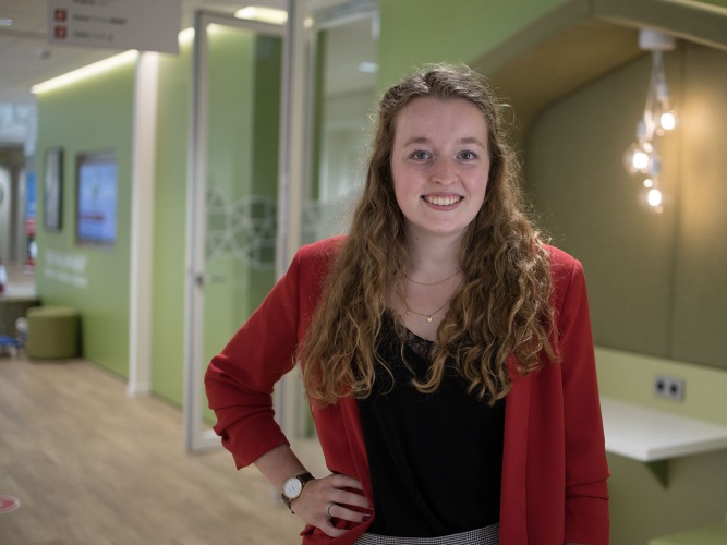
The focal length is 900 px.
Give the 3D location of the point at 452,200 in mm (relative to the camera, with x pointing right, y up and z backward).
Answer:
(150, 122, -1505)

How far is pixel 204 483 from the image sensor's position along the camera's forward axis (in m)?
5.04

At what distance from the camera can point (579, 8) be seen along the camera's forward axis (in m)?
3.11

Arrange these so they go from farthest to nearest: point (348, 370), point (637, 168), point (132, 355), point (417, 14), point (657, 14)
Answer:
point (132, 355) → point (417, 14) → point (637, 168) → point (657, 14) → point (348, 370)

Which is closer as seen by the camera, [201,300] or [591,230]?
[591,230]

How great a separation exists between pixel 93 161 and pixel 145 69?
111 centimetres

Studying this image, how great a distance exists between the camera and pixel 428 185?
150cm

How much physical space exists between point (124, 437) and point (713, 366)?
3.81 m

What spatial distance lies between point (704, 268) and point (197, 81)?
322 cm

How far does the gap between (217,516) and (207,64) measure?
8.68 feet

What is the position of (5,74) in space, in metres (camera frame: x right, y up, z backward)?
(-1.27, 0.70, -3.17)

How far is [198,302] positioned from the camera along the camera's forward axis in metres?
5.55

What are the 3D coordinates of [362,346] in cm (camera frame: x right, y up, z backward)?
(0, -12, -151)

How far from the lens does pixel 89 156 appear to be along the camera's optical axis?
7.55 m

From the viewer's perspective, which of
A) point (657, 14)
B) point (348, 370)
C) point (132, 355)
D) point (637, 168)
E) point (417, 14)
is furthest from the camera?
point (132, 355)

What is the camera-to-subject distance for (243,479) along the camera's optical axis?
518 cm

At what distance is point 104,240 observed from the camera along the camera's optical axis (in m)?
7.72

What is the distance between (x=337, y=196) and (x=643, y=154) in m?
2.48

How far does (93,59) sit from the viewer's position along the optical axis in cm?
468

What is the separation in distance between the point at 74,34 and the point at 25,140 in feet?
3.97

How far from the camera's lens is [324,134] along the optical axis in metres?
5.77

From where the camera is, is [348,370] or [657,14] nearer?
[348,370]

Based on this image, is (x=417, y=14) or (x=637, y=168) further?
(x=417, y=14)
